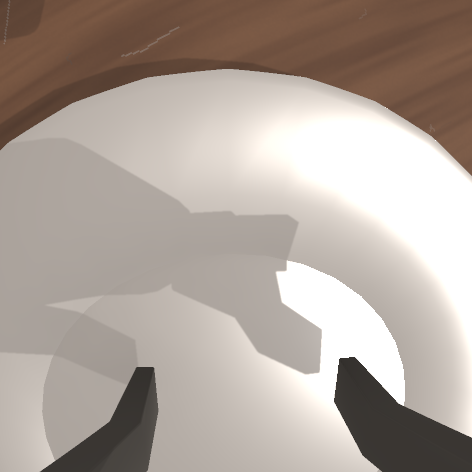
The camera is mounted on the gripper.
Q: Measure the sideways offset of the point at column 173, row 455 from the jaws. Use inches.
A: 0.9 to the left
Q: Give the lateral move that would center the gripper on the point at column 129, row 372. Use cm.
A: 3.4 to the left
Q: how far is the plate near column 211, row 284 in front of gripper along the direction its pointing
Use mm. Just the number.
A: 11
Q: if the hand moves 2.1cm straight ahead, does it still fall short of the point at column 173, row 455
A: no
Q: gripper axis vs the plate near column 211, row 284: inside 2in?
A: yes
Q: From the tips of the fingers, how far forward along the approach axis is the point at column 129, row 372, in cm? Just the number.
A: 1.0
